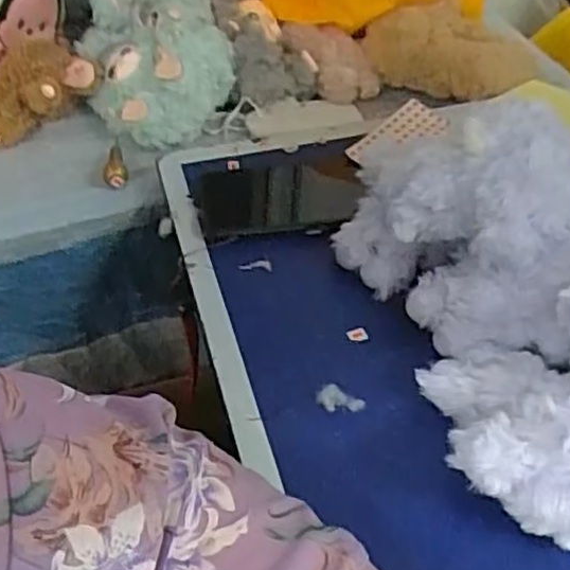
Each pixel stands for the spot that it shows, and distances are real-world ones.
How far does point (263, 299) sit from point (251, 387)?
0.261 ft

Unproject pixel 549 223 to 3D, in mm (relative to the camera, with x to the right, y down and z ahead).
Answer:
(160, -37, 445)

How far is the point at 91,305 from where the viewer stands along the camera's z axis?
66.5 centimetres

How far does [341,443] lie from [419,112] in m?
0.335

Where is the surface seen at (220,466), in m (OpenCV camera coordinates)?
(-0.032, 0.090, 0.355)

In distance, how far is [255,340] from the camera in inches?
19.33

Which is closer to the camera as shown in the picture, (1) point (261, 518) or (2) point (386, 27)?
(1) point (261, 518)

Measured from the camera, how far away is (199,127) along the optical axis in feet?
2.181

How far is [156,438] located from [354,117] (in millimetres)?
429

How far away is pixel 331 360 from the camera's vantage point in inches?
18.81

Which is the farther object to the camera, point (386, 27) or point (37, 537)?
point (386, 27)

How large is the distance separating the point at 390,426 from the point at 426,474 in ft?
0.125

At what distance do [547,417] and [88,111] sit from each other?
1.655ft

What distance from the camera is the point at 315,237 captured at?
548mm

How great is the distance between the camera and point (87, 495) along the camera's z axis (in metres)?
0.305

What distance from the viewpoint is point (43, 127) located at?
0.671 m

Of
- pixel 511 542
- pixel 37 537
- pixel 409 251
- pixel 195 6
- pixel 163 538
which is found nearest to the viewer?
pixel 37 537

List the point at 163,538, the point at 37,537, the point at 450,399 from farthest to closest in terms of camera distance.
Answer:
the point at 450,399 > the point at 163,538 > the point at 37,537

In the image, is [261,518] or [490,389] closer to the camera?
[261,518]

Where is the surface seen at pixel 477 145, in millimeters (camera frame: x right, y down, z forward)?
(118, -86, 452)

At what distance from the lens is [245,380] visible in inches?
18.05

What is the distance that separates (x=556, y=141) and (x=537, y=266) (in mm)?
76

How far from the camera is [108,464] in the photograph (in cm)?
32.0
